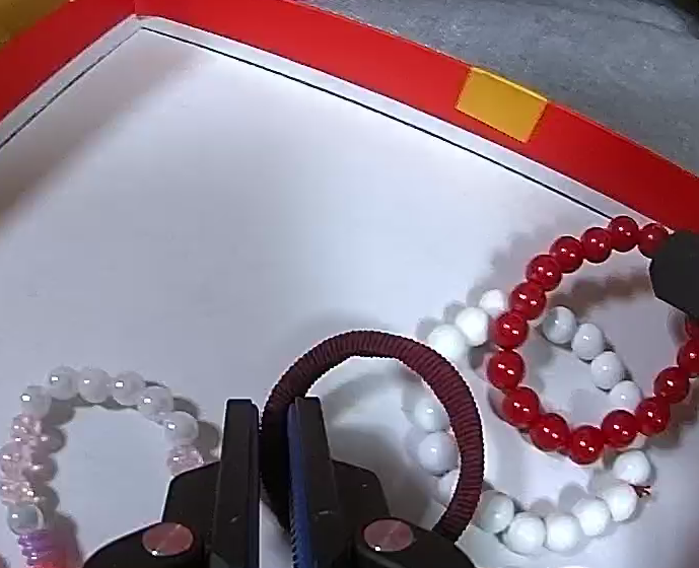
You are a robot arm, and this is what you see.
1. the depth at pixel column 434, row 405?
14.3 cm
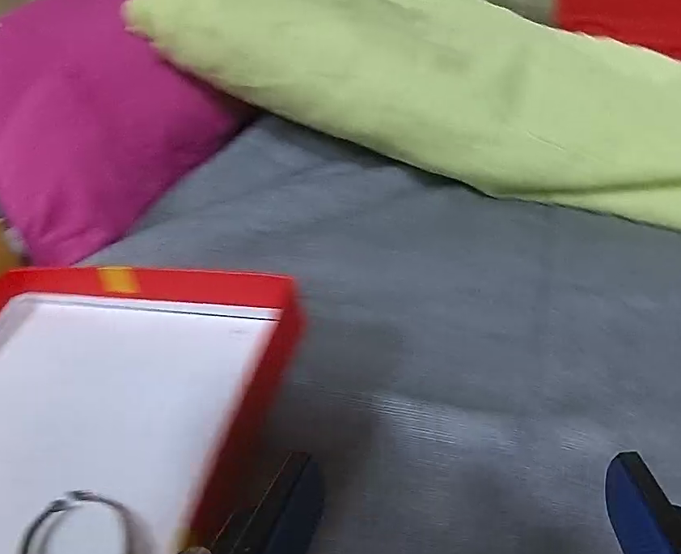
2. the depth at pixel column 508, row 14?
54.8 cm
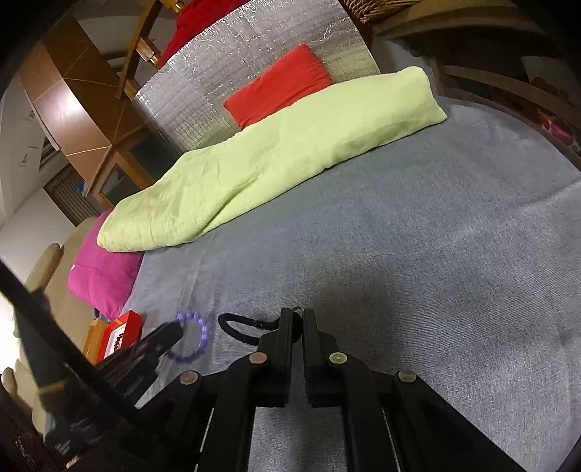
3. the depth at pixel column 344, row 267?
20.2 cm
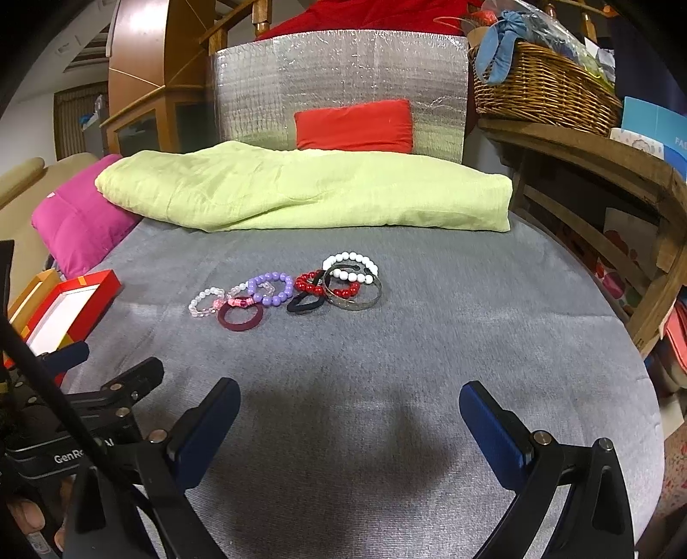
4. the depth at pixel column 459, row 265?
32.7 cm
